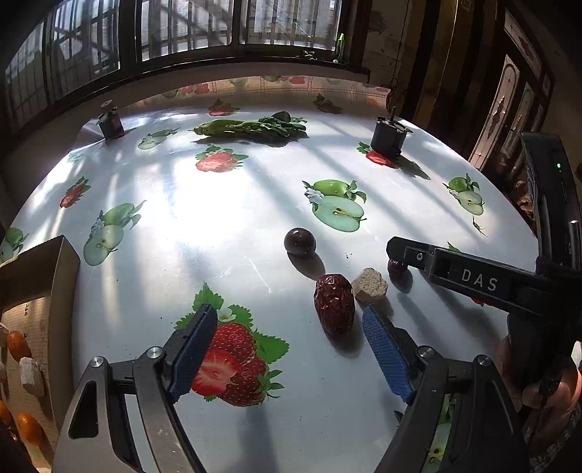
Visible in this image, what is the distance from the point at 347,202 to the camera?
25.0 centimetres

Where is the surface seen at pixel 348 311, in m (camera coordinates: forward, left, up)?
(0.141, -0.039, -0.044)

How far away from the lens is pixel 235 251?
191mm

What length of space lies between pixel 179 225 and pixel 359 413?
22.4 centimetres

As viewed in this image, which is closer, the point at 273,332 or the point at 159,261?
the point at 273,332

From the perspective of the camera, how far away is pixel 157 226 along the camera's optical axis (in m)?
0.20

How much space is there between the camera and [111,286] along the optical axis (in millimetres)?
153

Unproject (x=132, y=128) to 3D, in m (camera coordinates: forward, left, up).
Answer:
(0.398, 0.394, 0.290)

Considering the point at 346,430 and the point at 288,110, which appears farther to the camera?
the point at 288,110

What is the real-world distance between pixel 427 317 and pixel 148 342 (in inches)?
8.94

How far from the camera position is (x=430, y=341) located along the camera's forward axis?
0.15 meters

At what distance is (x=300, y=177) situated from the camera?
0.27 m

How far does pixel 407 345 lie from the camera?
73 mm

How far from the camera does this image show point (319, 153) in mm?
324

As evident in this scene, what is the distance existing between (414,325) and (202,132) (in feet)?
1.32

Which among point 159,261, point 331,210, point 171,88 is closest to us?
point 159,261

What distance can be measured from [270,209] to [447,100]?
4.467ft
